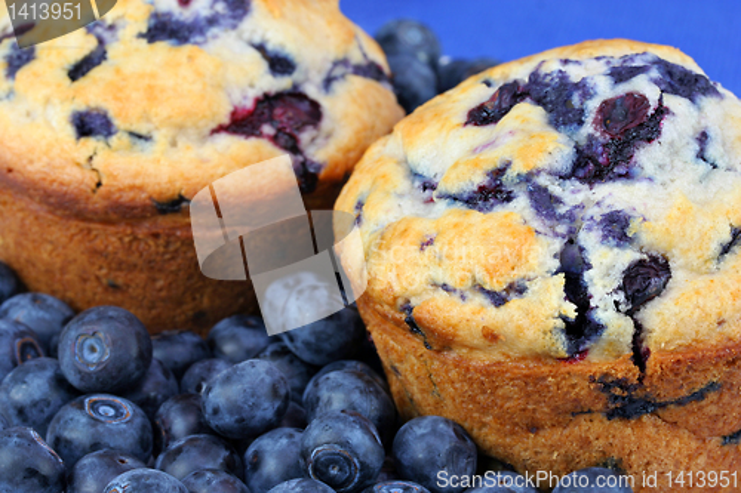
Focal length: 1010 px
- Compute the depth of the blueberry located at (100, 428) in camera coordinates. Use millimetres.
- 155 mm.
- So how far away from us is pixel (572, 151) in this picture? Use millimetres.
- 157 mm.
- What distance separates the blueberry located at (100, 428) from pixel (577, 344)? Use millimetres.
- 73 mm.
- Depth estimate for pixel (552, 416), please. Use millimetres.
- 152 mm.
